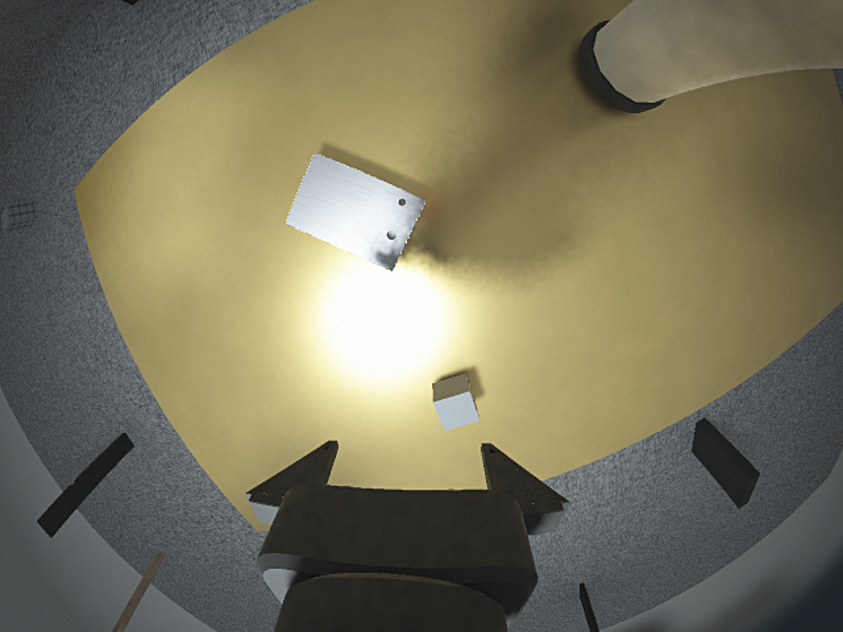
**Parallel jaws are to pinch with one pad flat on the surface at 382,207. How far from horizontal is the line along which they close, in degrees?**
90 deg

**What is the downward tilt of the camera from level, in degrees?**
72 deg

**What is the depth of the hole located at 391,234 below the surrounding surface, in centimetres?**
0.7 centimeters

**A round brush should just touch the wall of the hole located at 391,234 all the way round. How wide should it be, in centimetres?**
0.7 centimeters

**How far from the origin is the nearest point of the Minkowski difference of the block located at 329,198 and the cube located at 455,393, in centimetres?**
11.1 centimeters

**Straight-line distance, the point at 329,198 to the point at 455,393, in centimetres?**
18.5 centimeters

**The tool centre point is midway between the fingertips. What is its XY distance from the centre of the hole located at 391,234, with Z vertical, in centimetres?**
9.0 centimeters

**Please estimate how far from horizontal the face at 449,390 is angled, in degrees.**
89 deg

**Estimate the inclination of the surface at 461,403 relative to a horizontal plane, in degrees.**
0 deg

